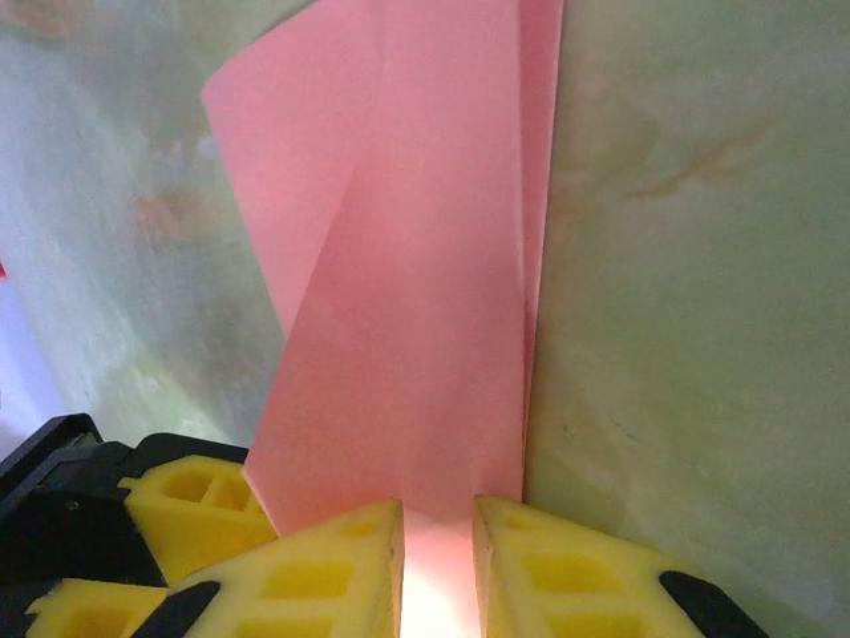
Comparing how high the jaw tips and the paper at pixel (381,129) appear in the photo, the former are lower.
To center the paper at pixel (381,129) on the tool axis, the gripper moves 0.8 centimetres to the left and 6.6 centimetres up.
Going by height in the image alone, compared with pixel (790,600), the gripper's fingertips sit higher.
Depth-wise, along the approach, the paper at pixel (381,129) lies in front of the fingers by 0.9 centimetres.
